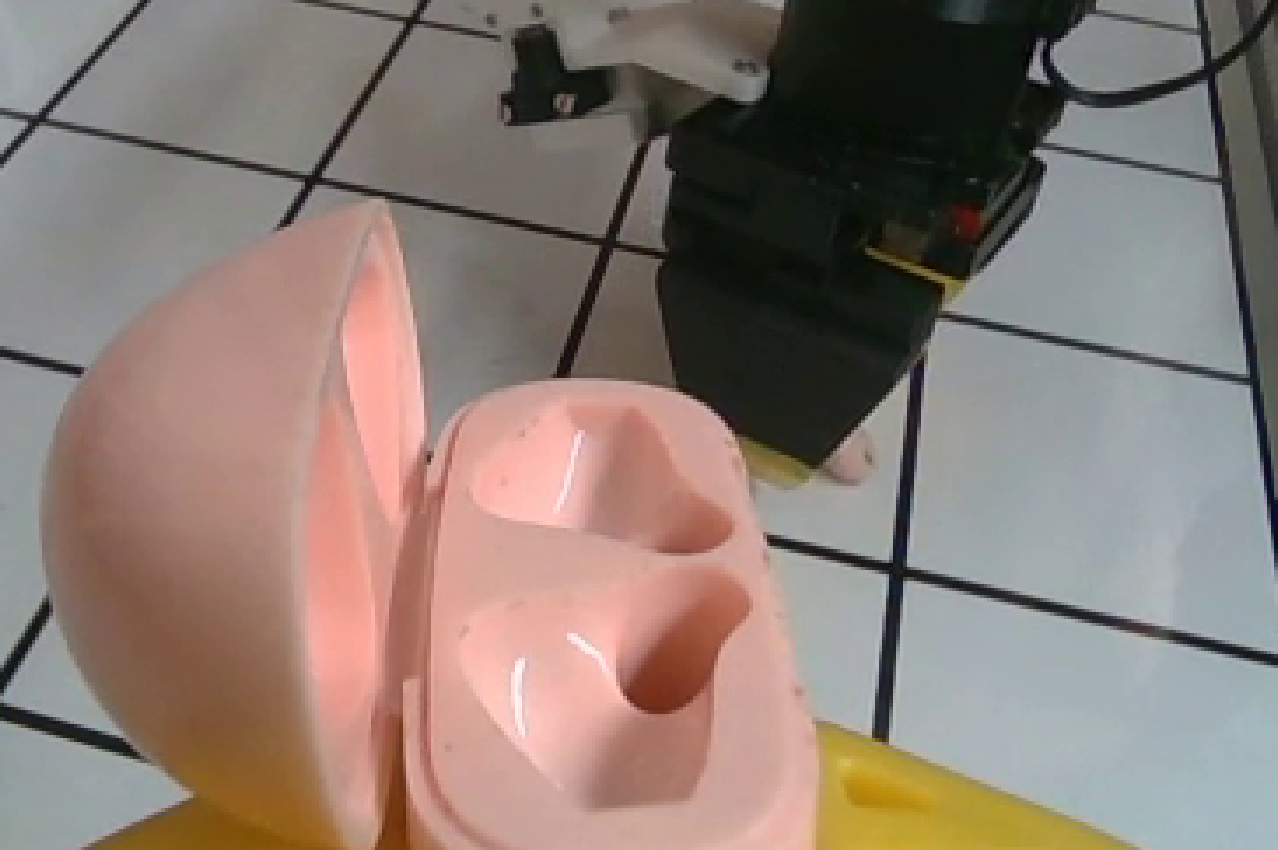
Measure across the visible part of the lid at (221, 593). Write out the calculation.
True size ≈ 2.9 cm
Opposite edges: (201, 794), (256, 247)
Apparent size = sqrt((256 - 201)^2 + (794 - 247)^2) = 550 px
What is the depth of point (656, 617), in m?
0.08
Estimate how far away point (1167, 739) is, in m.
0.33
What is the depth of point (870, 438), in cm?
38.9
